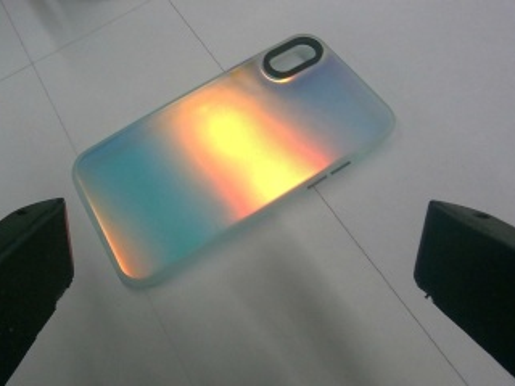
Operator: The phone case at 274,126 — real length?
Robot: 15.3 centimetres
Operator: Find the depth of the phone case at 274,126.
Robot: 17.7 centimetres
